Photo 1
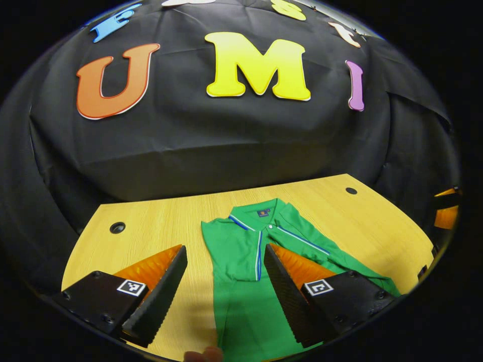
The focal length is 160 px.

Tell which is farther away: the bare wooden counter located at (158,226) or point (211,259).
bare wooden counter located at (158,226)

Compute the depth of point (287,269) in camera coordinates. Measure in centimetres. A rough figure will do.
10

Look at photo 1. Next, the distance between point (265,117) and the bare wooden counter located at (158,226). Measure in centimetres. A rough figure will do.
46

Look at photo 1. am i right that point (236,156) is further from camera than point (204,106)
yes

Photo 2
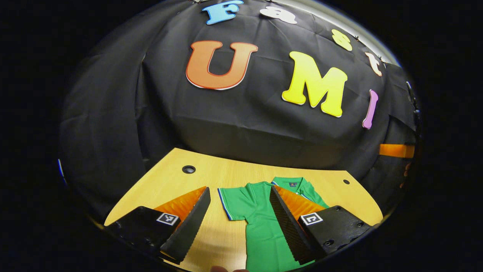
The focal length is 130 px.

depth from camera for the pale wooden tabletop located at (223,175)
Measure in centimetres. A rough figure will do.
43

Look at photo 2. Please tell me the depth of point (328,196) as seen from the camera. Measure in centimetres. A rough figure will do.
35

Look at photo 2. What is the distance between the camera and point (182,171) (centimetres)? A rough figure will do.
39

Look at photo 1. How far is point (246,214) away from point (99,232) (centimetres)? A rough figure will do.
43

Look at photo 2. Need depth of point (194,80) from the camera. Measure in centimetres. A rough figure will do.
44

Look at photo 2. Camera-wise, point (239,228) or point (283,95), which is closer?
point (239,228)

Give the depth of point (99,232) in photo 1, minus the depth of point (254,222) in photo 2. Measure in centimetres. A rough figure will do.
5

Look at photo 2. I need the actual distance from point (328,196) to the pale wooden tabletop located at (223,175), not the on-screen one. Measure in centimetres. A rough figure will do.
45

